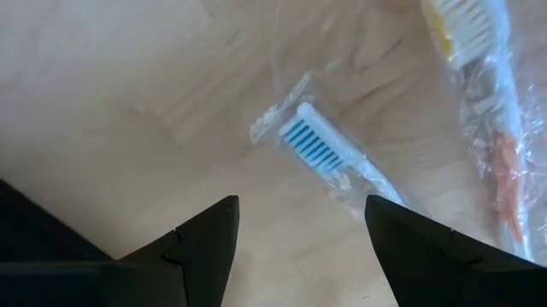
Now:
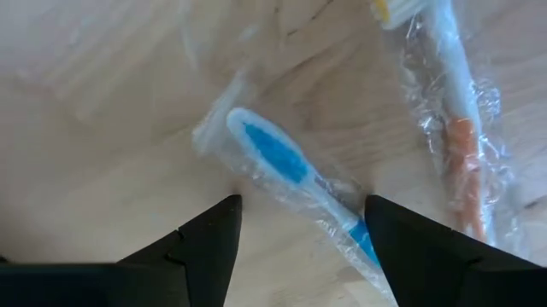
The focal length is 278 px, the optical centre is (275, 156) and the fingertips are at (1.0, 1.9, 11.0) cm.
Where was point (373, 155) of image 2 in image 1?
[424, 164]
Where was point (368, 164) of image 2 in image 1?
[419, 170]
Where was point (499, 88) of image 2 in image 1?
[542, 115]
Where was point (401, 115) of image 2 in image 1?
[453, 133]
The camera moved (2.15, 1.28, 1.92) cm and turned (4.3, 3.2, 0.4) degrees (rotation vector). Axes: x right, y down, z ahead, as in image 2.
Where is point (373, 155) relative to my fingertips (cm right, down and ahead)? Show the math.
Match in image 1: (424, 164)
Lens distortion: small
Corrected for the turn = (424, 164) rotated by (-4.3, -3.2, -0.4) degrees = (405, 183)
Parallax in x = 405 − 373 = 32 px
Pixels from centre = 405 − 275 = 130 px
Depth = (focal length × move right − pixels from centre × move ahead) ÷ parallax = (278 × 2.15 − 130 × 1.92) ÷ 32 = (597.7 − 249.6) ÷ 32 = 348.1 ÷ 32 = 10.9 cm
Right of the camera = (x − centre x) × depth ÷ focal length = (373 − 275) × 10.9 ÷ 278 = 3.8 cm
Down from the camera = (y − centre y) × depth ÷ focal length = (155 − 156) × 10.9 ÷ 278 = 0.0 cm
From the fingertips = (right, down, depth) − fingertips = (3.8, 0.0, 10.9) − (1.0, 1.9, 11.0) = (2.8, -1.9, -0.1) cm
If I closed now, would that point be between the fingertips? no
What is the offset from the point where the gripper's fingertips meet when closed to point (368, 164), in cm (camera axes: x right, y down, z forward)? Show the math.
Match in image 1: (419, 170)
Lens distortion: small
Corrected for the turn = (419, 170) rotated by (-4.3, -3.2, -0.4) degrees = (401, 189)
Parallax in x = 401 − 368 = 33 px
Pixels from centre = 401 − 275 = 126 px
Depth = (focal length × move right − pixels from centre × move ahead) ÷ parallax = (278 × 2.15 − 126 × 1.92) ÷ 33 = (597.7 − 241.92) ÷ 33 = 355.78 ÷ 33 = 10.8 cm
Right of the camera = (x − centre x) × depth ÷ focal length = (368 − 275) × 10.8 ÷ 278 = 3.6 cm
Down from the camera = (y − centre y) × depth ÷ focal length = (164 − 156) × 10.8 ÷ 278 = 0.3 cm
From the fingertips = (right, down, depth) − fingertips = (3.6, 0.3, 10.8) − (1.0, 1.9, 11.0) = (2.6, -1.6, -0.2) cm
If I closed now, would that point be between the fingertips? maybe
